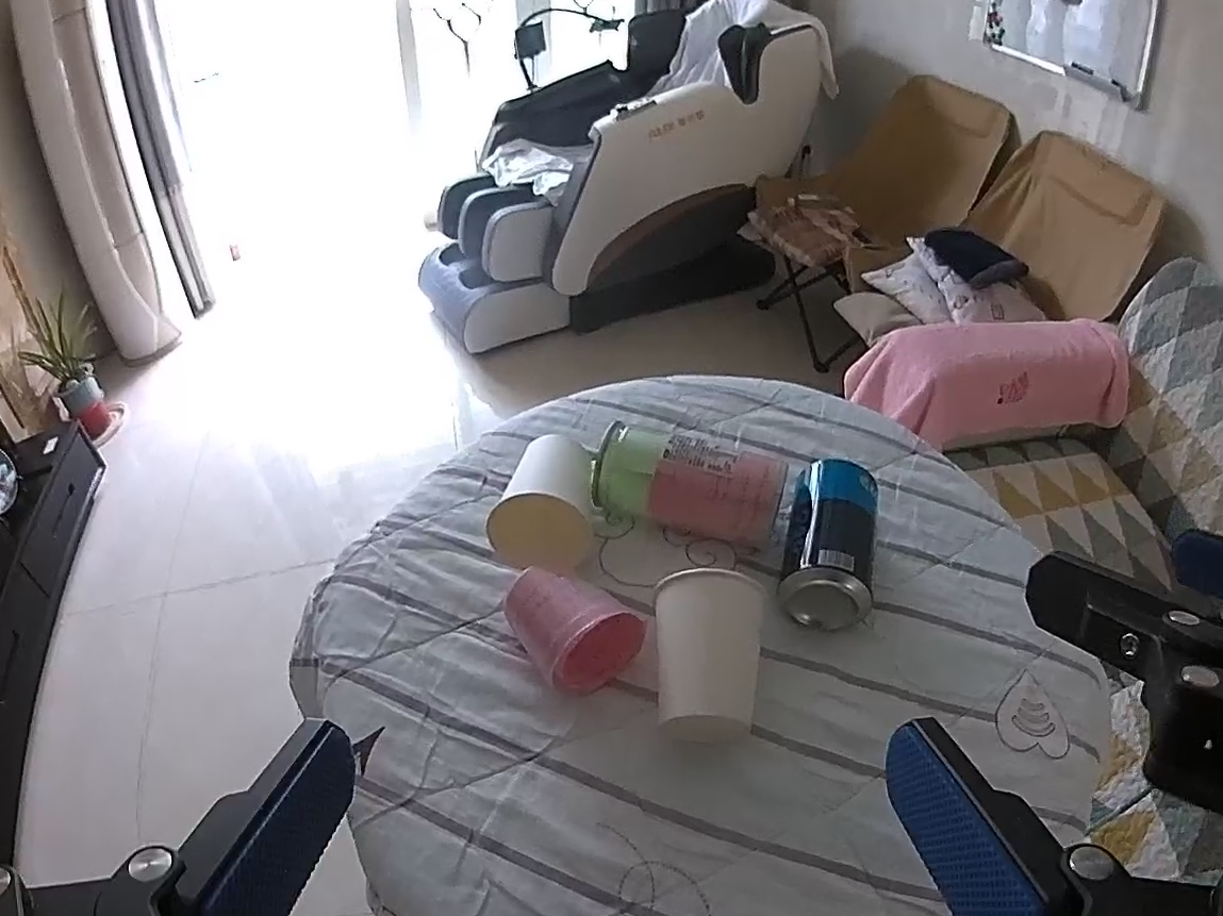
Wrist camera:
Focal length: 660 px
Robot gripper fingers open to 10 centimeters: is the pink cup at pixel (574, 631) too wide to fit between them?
No
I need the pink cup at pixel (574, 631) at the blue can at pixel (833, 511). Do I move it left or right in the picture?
Right
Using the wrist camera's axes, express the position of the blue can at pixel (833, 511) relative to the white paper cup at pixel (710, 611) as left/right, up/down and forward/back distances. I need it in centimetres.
Right: 9.2 centimeters; up: 5.9 centimeters; forward: 5.5 centimeters
